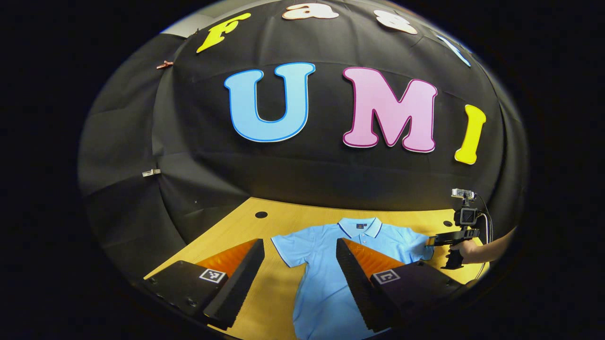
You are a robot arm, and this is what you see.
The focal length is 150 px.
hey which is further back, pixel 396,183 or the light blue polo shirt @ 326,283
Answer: That's pixel 396,183.
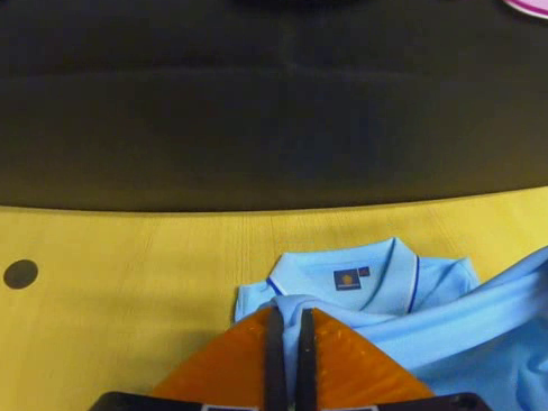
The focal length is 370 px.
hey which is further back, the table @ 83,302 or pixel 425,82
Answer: That's the table @ 83,302.
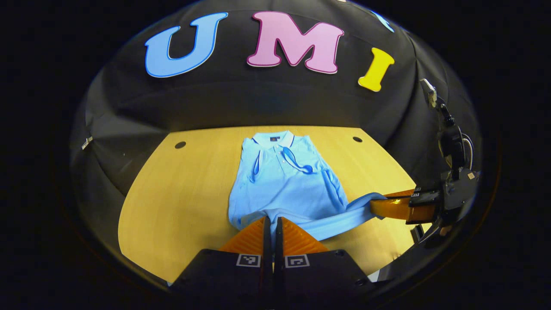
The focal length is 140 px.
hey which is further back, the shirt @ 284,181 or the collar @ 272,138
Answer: That's the collar.
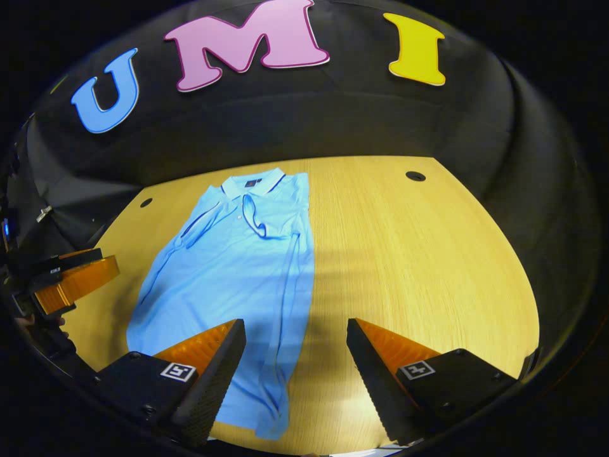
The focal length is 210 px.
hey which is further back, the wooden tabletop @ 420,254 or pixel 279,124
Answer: That's pixel 279,124.
